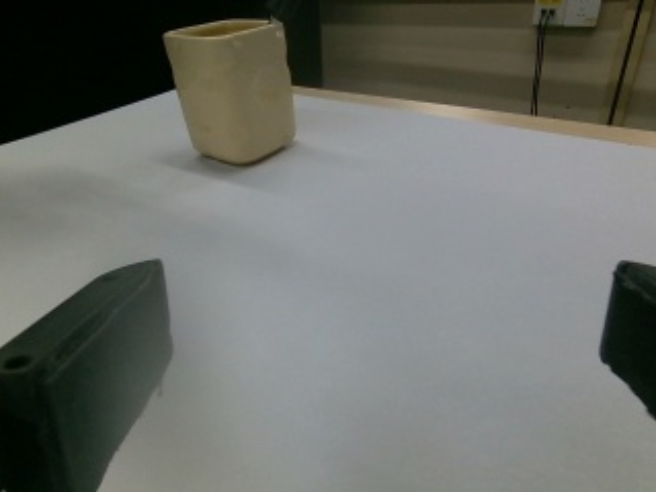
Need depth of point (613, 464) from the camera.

About 15.2 centimetres

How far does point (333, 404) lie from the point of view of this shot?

About 18.5 centimetres

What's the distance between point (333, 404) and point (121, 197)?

About 27.4 centimetres

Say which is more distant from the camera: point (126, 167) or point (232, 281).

Point (126, 167)

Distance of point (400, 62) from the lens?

About 156.2 centimetres

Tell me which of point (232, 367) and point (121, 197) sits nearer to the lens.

Point (232, 367)

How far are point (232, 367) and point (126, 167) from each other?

About 29.5 centimetres

